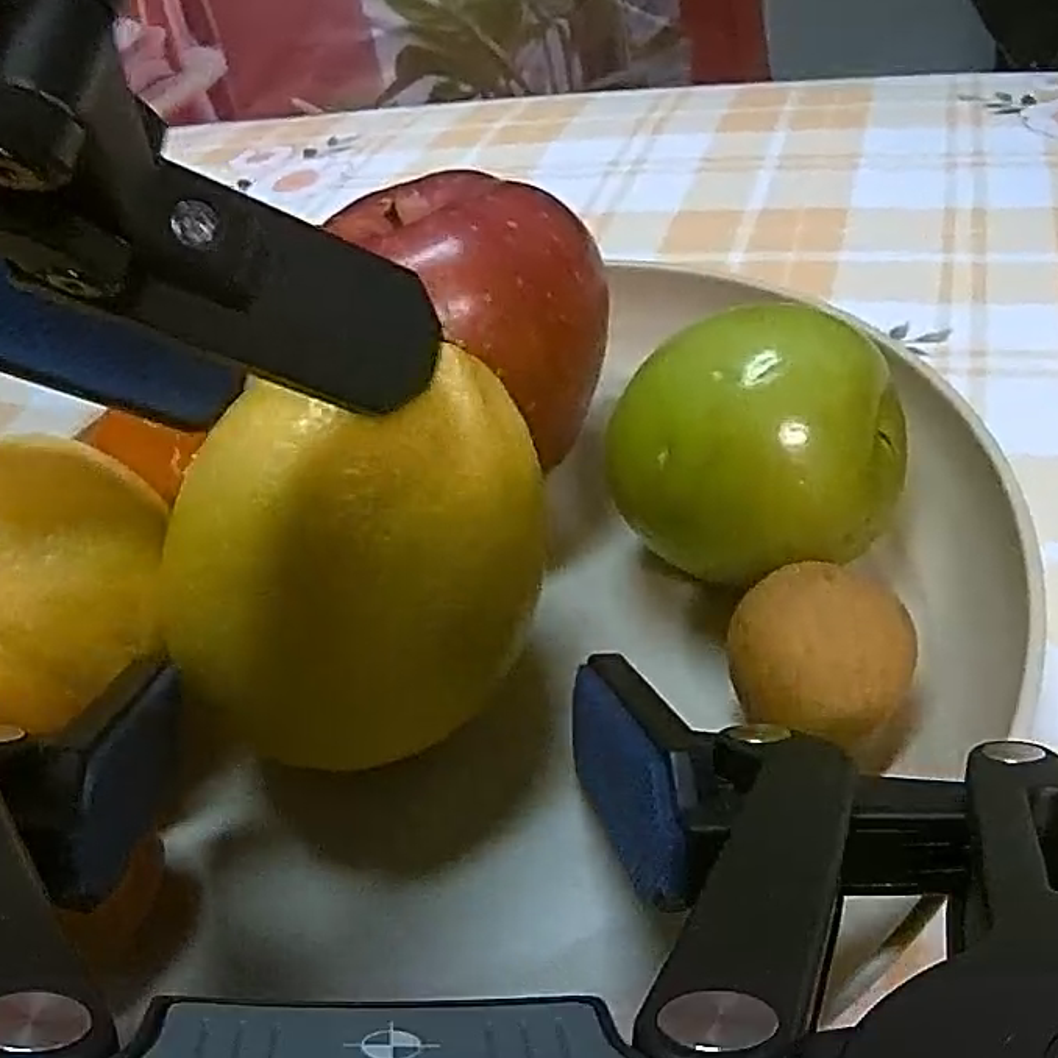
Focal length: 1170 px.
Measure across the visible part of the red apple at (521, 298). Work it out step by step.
Physical size ≈ 5.0 cm
Opposite edges: (413, 180), (597, 381)
Size in pixels = √((597 − 413)² + (381 − 180)²) = 273 px
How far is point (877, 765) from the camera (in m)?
0.147
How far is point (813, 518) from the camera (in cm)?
16.1
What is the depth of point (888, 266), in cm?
26.0
